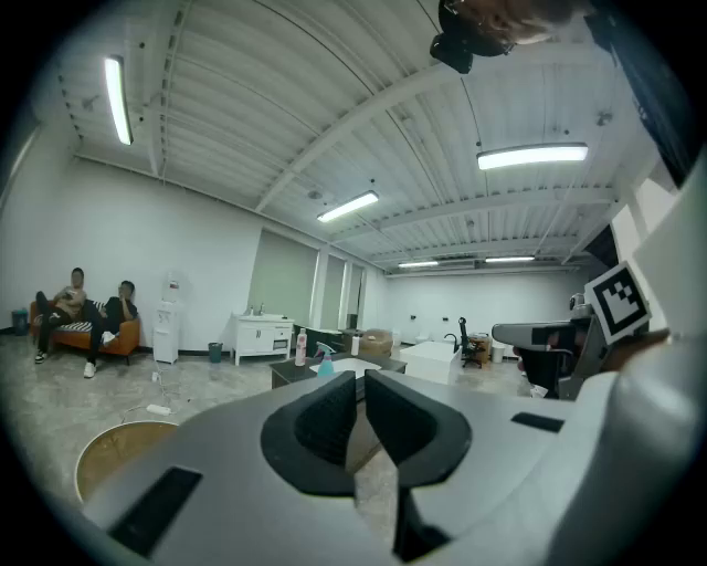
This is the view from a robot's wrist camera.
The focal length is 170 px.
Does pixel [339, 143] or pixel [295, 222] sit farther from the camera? Pixel [295, 222].
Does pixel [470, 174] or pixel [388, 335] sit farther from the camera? Pixel [388, 335].
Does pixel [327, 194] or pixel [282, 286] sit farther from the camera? Pixel [282, 286].
